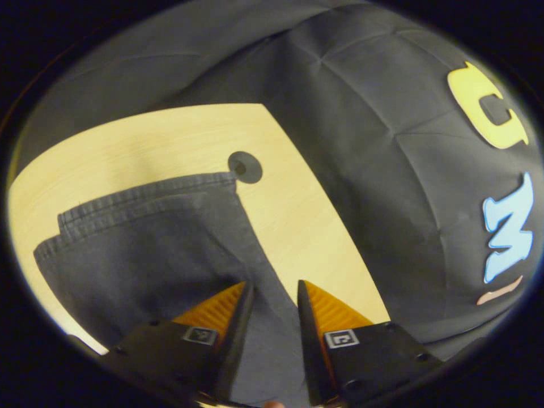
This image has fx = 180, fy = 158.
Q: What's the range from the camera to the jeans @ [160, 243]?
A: 14.0 cm
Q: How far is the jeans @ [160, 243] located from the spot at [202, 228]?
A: 4.7 cm
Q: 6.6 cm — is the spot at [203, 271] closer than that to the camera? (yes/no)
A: no
